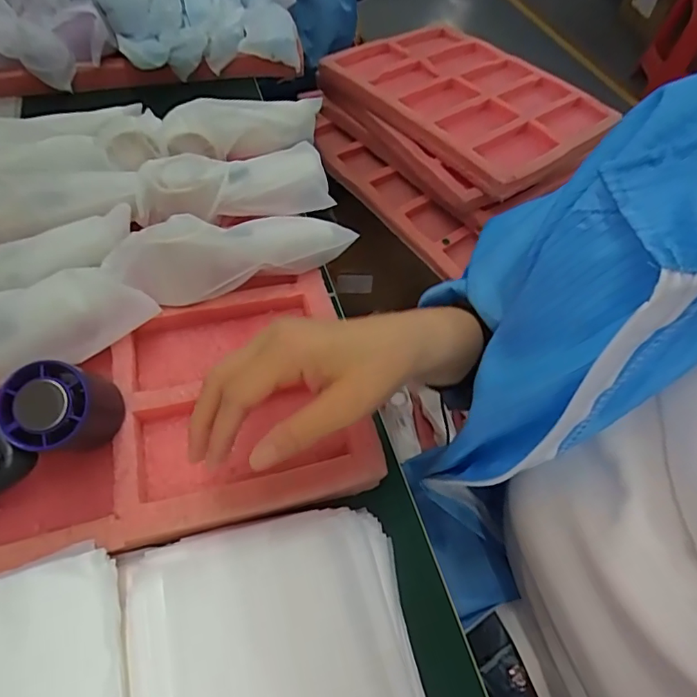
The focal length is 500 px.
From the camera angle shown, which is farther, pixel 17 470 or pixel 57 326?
pixel 57 326

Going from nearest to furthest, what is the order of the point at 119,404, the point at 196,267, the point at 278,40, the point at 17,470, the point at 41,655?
1. the point at 41,655
2. the point at 17,470
3. the point at 119,404
4. the point at 196,267
5. the point at 278,40

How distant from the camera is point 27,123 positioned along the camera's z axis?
463mm

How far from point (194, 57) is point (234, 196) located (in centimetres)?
31.9

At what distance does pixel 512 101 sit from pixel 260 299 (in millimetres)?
743

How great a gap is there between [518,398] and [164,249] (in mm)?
271

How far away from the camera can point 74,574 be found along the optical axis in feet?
0.905

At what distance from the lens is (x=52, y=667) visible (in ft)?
0.840

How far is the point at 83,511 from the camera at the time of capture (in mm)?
325

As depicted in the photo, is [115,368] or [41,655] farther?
[115,368]

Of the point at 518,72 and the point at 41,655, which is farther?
the point at 518,72

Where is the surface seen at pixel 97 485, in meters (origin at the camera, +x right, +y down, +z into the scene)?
(-0.168, 0.091, 0.333)

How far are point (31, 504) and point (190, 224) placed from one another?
0.224 m

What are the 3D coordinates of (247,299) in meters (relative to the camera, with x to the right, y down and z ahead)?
(-0.084, -0.040, 0.413)

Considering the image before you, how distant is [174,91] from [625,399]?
0.686 metres

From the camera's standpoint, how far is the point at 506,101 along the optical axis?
908mm

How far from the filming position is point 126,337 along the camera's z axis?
0.374 metres

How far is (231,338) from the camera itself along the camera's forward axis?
41.5 centimetres

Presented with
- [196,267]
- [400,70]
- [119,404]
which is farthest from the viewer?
[400,70]

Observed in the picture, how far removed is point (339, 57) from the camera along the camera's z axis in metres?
0.899

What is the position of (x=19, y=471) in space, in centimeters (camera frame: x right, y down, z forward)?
(-20.0, 7.4, 30.2)

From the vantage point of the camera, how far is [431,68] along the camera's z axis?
3.152 feet

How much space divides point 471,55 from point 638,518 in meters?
1.025
